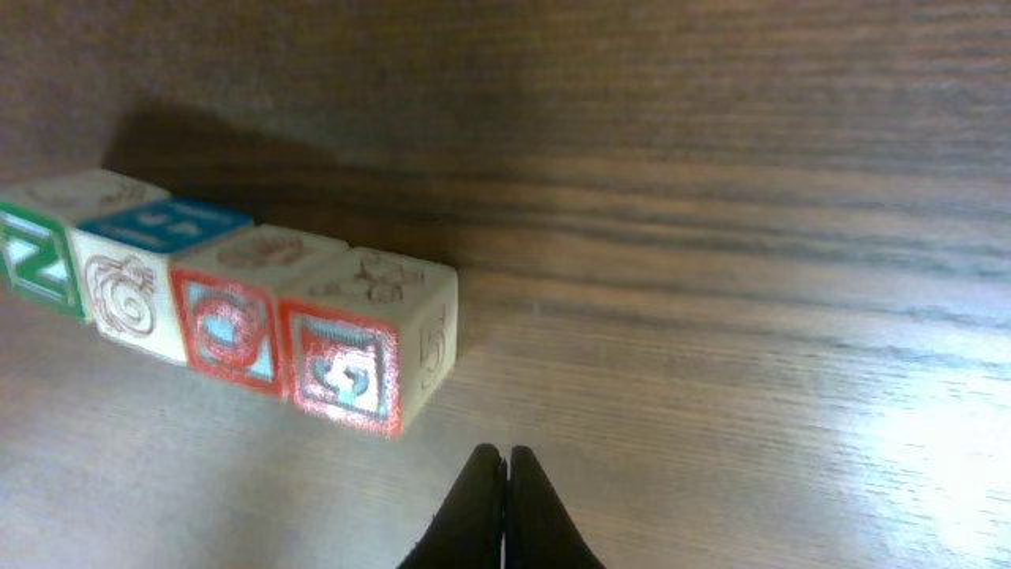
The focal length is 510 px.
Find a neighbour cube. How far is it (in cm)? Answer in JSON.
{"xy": [229, 278], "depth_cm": 11.3}
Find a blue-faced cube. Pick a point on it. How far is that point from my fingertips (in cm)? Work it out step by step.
Where the fingertips would meet: at (499, 470), depth: about 9.5 cm
Blue-faced cube: at (131, 242), depth: about 12.0 cm
Forward = object depth - fingertip depth = 12.0 - 9.5 = 2.5 cm
Right of the fingertips: about -8.7 cm
Down from the fingertips: about -4.4 cm
Straight-line distance = sqrt(forward^2 + right^2 + down^2) = sqrt(2.5^2 + (-8.7)^2 + (-4.4)^2) = 10.1 cm
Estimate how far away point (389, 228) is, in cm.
13.0
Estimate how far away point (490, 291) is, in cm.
12.7
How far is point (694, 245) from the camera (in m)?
0.107
